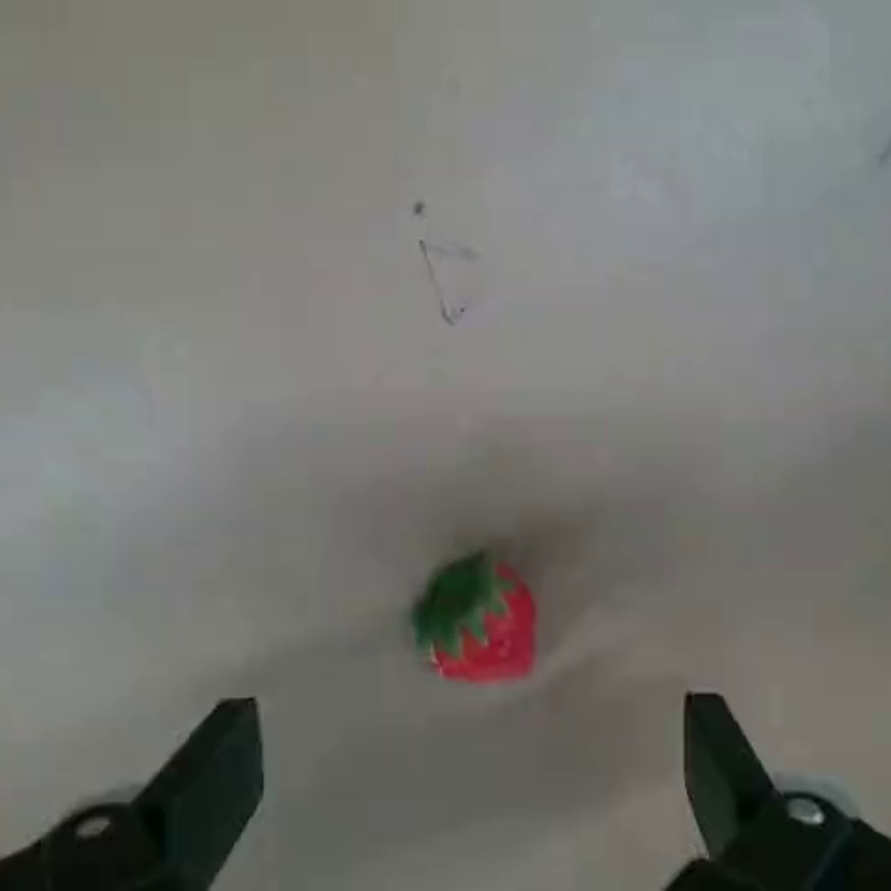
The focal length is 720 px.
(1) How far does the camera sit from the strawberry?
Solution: approx. 17.9 cm
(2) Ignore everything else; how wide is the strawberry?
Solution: approx. 3.2 cm
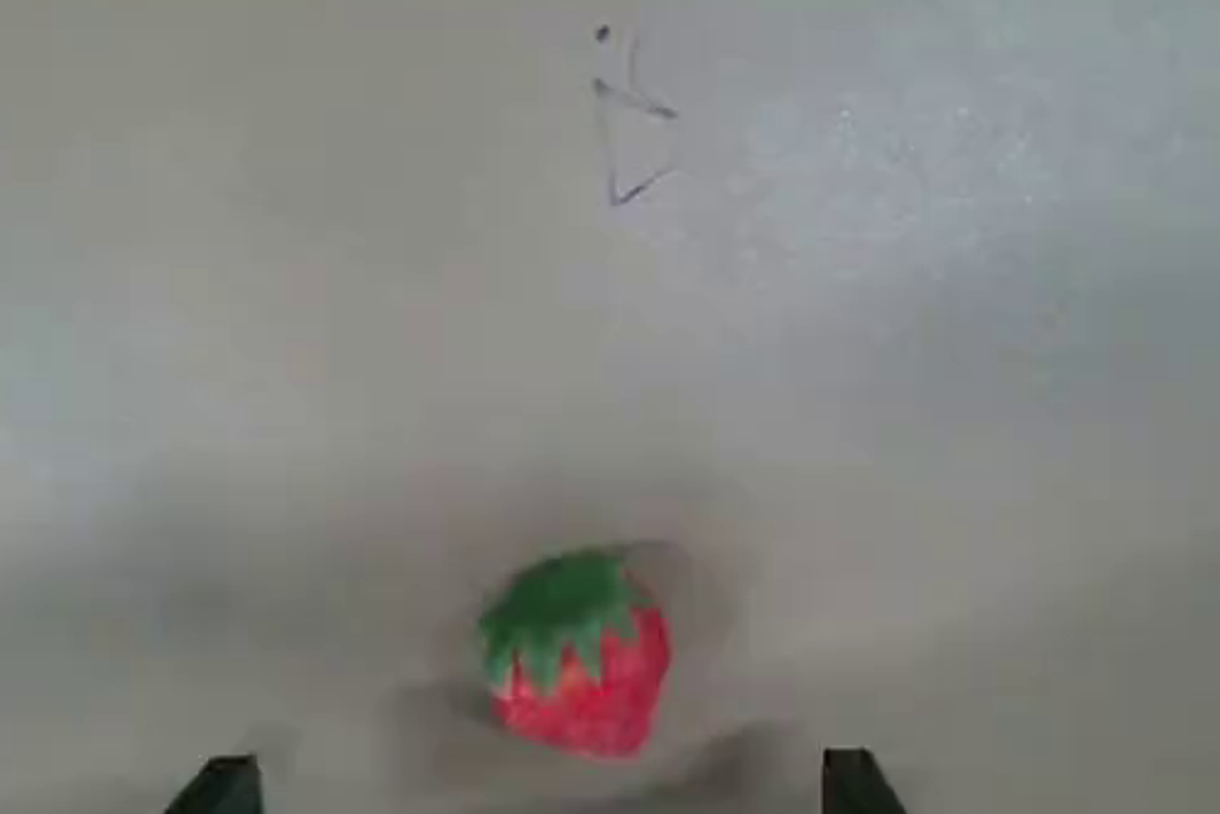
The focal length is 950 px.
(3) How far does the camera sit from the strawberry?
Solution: approx. 15.2 cm
